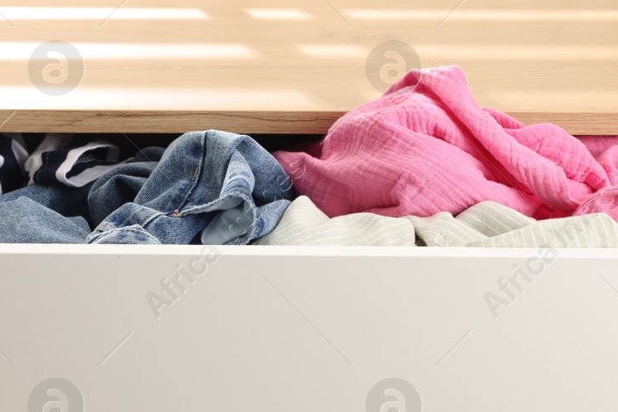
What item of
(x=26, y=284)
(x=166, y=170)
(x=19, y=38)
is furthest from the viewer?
(x=19, y=38)

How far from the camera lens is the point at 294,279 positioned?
0.83 m

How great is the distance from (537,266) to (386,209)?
20 cm

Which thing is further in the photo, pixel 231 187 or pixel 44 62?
pixel 44 62

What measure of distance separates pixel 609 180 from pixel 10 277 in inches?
20.3

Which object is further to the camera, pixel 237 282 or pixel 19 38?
pixel 19 38

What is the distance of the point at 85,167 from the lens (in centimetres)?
108

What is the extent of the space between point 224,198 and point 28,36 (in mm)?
400

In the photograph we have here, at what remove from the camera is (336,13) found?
1335 millimetres

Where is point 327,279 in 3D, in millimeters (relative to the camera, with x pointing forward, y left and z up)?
(827, -12, -50)

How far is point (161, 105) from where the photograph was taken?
3.46 ft

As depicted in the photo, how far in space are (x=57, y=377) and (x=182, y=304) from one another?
0.35 ft

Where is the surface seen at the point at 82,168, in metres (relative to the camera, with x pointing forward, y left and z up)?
(1.08, 0.20, 0.03)

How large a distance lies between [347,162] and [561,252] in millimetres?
234

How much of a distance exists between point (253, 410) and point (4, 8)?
2.15ft

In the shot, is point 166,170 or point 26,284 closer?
point 26,284

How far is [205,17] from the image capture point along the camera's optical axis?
132 cm

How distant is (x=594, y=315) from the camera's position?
0.84 m

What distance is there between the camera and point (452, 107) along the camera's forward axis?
1032 millimetres

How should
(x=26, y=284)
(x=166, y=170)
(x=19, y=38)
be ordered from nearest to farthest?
(x=26, y=284) → (x=166, y=170) → (x=19, y=38)

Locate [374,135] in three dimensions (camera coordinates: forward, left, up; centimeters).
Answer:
(101, -5, 6)

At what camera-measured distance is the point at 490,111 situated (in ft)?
3.50

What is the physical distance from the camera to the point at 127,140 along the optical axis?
115 centimetres
